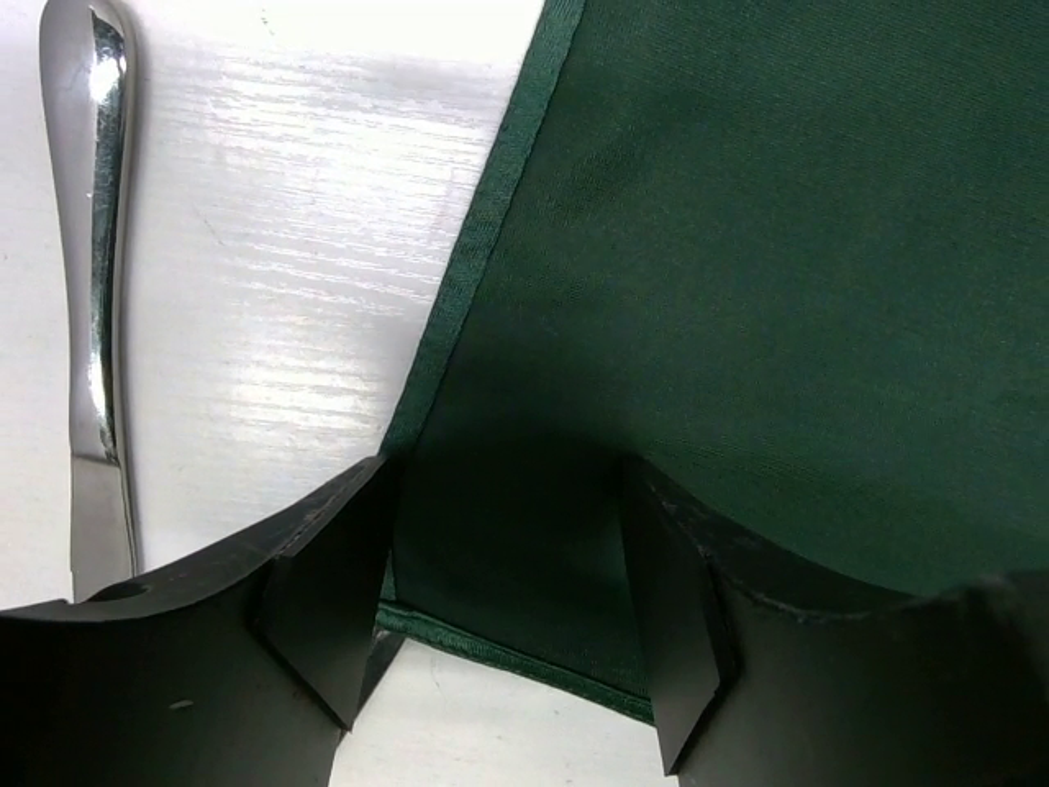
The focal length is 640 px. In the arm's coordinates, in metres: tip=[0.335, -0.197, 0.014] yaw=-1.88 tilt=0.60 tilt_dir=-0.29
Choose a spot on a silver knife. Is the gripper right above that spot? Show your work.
Silver knife: at (86, 36)
Going straight down, the gripper lands at: (503, 472)
Error right in the image ≈ -0.077 m
Error up in the image ≈ 0.091 m
Image right, in the arm's axes = (cos(yaw), sin(yaw)) = (cos(-1.88), sin(-1.88)) = (-0.304, -0.953)
Image up, in the arm's axes = (-sin(yaw), cos(yaw)) = (0.953, -0.304)
Move = error right * image right + error up * image up = -0.077 * (-0.304, -0.953) + 0.091 * (0.953, -0.304) = (0.110, 0.046) m
Target = tip + move = (0.335, -0.197) + (0.110, 0.046) = (0.445, -0.151) m
Distance to move = sqrt(0.110^2 + 0.046^2) = 0.119 m
Lined up (within 0.02 m)? 0.119 >= 0.02, so no
